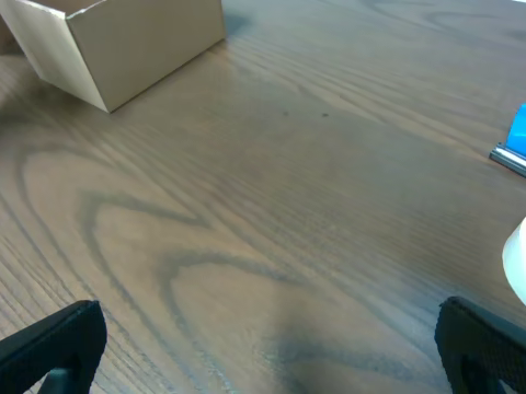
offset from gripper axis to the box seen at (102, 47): 6.0 in left, 2.4 in up.
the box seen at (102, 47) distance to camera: 12.8 in.
